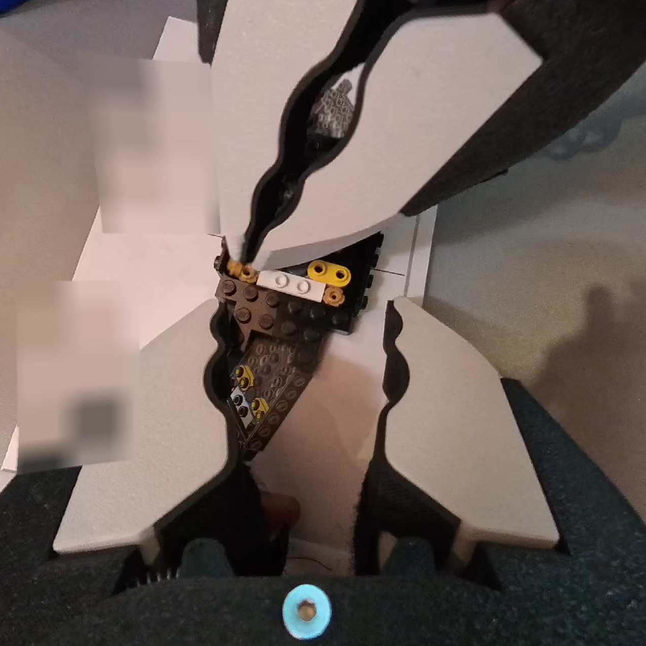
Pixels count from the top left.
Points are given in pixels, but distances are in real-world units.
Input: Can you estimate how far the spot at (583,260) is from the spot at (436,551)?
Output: I'd say 5.7in.
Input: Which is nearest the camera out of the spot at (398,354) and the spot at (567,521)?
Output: Pretty sure it's the spot at (567,521).
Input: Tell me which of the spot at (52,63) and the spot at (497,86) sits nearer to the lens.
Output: The spot at (497,86) is closer to the camera.
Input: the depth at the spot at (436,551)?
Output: Roughly 2.6in from the viewpoint.
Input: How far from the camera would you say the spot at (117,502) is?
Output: Approximately 2.6in.
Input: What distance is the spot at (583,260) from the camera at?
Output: It's about 6.6in away.
